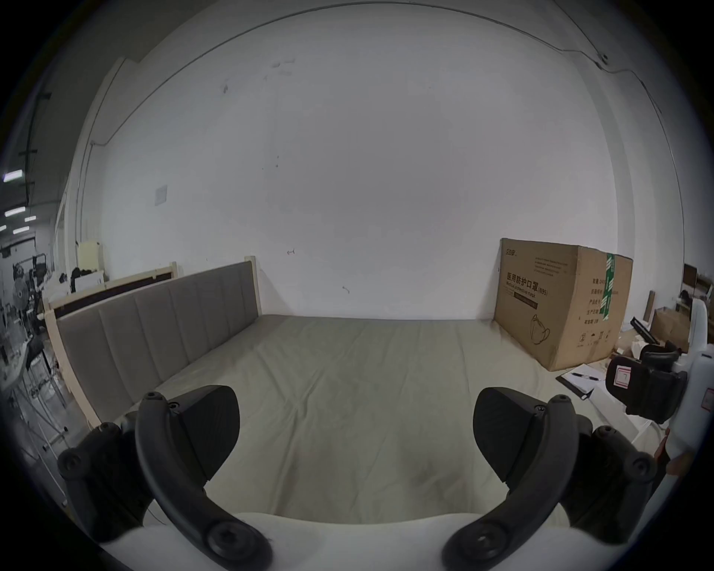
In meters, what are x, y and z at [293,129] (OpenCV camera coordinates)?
(-0.396, -0.970, 1.036)

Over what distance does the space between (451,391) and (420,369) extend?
0.155 metres

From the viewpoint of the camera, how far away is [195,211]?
4.001 feet

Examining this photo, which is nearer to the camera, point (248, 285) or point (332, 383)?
point (332, 383)

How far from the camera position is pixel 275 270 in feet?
4.113

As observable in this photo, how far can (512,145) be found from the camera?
34.14 inches

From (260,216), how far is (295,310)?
0.632 meters

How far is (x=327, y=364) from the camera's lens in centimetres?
75.8

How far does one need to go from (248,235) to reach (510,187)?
5.423 feet

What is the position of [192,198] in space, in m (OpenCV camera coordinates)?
(-1.251, -0.671, 1.197)

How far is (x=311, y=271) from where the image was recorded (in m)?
1.230

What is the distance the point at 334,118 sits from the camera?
994 millimetres

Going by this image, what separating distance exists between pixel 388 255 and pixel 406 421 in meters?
0.860

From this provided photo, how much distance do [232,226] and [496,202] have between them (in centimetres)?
165.0

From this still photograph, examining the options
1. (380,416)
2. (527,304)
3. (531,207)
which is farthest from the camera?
(531,207)

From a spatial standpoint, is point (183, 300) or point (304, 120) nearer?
point (183, 300)

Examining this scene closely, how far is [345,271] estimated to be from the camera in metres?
1.204

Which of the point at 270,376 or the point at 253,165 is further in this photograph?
the point at 253,165

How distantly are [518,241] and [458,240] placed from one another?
0.338 meters

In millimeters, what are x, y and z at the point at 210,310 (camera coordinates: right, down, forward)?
(-689, 115, 834)

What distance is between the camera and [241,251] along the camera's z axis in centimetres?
125.2

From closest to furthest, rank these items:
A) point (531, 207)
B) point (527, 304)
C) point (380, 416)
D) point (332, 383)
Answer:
point (380, 416), point (332, 383), point (527, 304), point (531, 207)

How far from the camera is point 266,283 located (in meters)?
1.280
